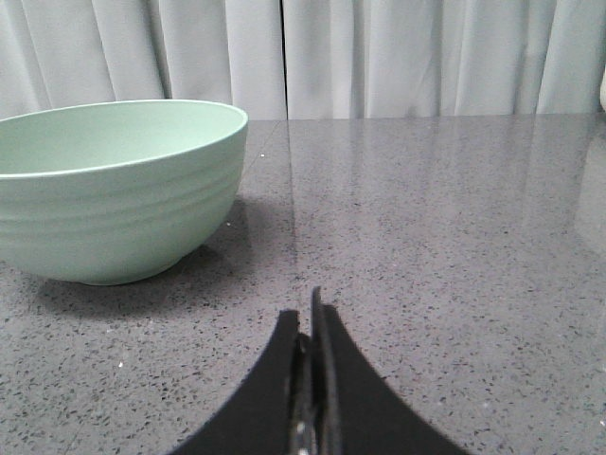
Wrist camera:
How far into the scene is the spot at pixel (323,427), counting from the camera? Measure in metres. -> 0.08
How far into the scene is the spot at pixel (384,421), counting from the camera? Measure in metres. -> 0.07
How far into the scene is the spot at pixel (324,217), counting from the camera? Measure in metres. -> 0.40
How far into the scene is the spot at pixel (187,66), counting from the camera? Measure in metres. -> 0.74
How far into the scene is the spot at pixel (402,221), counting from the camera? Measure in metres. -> 0.39
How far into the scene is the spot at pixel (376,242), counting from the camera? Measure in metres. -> 0.35
